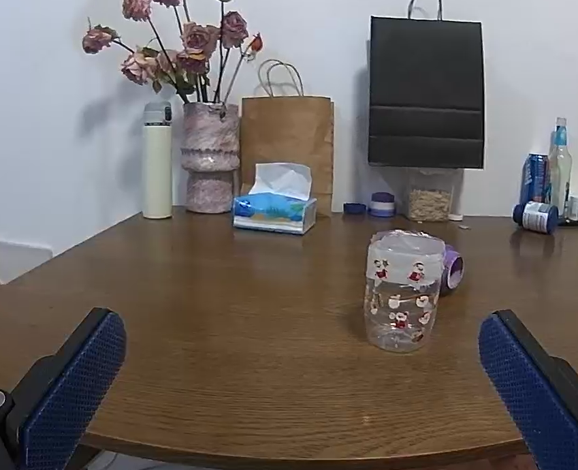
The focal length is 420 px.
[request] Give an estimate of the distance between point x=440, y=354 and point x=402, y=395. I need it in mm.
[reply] 74 mm
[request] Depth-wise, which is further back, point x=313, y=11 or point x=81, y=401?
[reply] Point x=313, y=11
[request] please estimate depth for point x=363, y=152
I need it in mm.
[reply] 958 mm
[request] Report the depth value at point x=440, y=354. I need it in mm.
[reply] 335 mm
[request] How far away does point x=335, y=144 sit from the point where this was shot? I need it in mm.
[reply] 956 mm
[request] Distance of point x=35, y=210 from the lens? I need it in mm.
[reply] 1029 mm
